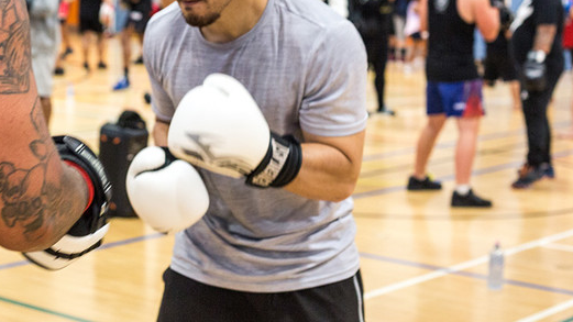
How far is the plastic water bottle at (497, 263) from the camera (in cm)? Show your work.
Endpoints: (497, 242), (495, 289)
Actual size ≈ 25.7 cm
Apparent size = √((497 - 495)² + (289 - 242)²) = 47 px
Focal length ≈ 1020 px
Depth = focal length · actual size / apparent size = 1020 · 25.7 / 47 = 557.7 cm
